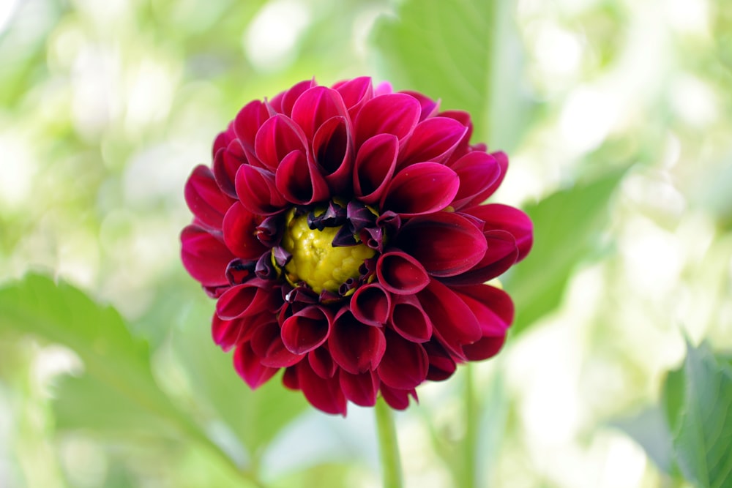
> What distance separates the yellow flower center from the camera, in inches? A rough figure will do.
Roughly 11 inches.
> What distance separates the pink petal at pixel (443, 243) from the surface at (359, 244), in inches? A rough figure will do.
Roughly 1 inch.
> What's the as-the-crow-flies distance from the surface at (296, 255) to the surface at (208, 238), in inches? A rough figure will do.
Roughly 1 inch.
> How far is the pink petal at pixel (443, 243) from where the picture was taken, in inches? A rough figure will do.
Roughly 11 inches.
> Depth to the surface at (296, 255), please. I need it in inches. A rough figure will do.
Roughly 11 inches.
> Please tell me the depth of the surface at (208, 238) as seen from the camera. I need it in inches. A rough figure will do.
Roughly 11 inches.
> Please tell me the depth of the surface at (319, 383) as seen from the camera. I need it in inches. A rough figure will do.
Roughly 11 inches.
